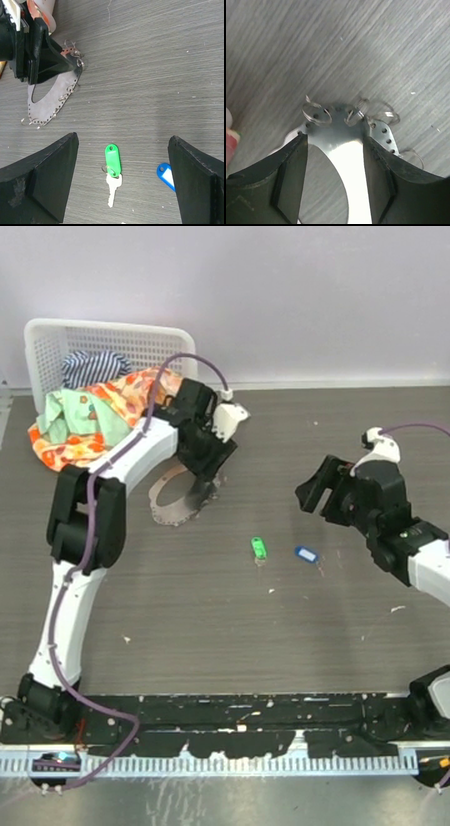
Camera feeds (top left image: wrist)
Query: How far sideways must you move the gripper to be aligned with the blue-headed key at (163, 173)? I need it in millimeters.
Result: 52 right
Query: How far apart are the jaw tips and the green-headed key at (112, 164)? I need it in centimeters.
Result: 16.6
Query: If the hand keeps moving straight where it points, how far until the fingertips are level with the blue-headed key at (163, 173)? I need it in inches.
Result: 1.2
